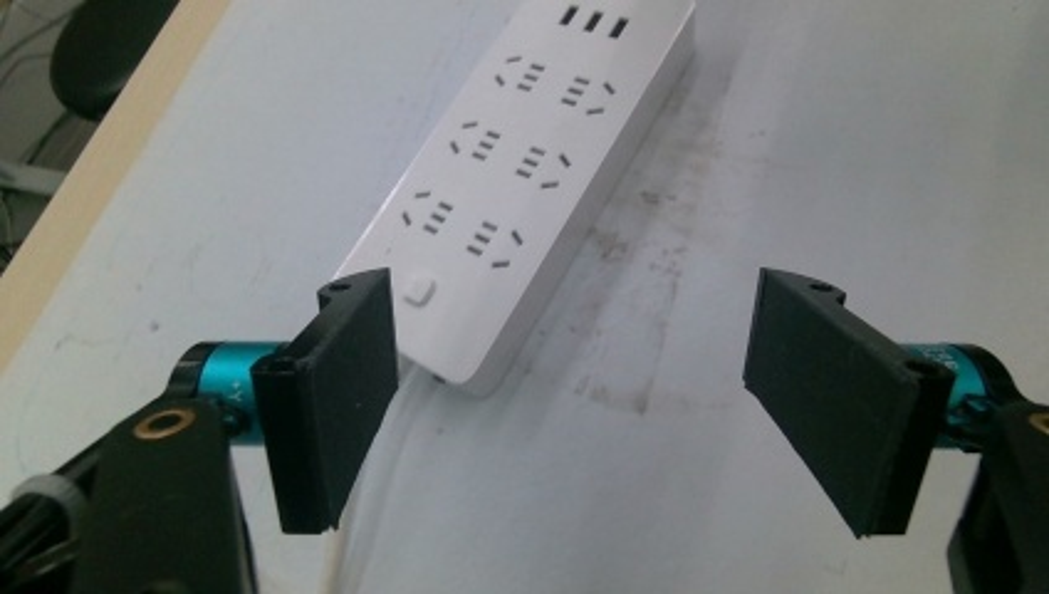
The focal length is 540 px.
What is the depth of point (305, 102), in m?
0.338
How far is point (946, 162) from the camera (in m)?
0.228
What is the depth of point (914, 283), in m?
0.214
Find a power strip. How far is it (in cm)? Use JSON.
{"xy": [476, 236], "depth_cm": 23.7}
